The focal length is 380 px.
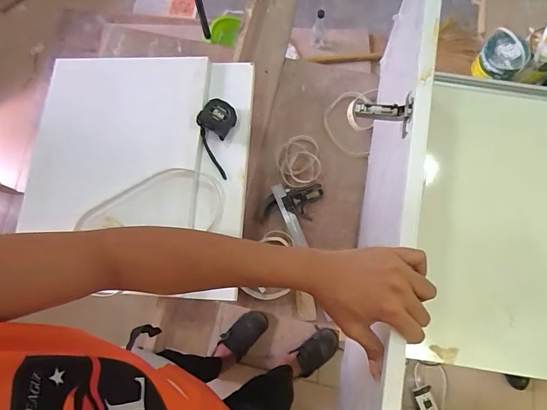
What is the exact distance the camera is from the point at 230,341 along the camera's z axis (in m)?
1.49

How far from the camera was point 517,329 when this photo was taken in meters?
0.76

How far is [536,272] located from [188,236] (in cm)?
71.1

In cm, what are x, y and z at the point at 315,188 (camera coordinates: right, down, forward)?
(9.1, -3.6, 84.2)

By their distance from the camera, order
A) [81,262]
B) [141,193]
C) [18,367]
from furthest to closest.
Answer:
[141,193] > [81,262] > [18,367]

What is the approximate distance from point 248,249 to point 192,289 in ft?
0.28

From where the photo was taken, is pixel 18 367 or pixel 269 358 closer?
pixel 18 367

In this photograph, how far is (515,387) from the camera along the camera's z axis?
1.47 metres

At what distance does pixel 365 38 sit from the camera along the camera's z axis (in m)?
1.79

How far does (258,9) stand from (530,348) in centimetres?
91.8

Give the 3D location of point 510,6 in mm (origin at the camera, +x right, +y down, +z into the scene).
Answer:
(1134, -950, 1840)

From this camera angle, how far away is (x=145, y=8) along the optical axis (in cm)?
198.2

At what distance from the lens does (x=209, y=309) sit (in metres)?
0.80

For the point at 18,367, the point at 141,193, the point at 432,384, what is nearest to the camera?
the point at 18,367

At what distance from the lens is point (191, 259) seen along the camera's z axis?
448 millimetres

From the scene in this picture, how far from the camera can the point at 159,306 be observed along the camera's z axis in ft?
2.41

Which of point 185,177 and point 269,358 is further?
point 269,358

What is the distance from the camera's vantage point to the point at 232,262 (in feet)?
1.47

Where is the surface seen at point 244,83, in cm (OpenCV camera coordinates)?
(-6.1, -25.8, 81.5)

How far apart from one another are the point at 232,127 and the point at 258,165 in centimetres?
13.4

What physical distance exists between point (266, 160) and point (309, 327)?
85.1 centimetres

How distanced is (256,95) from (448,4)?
132.1cm

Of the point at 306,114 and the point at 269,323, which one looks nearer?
the point at 306,114
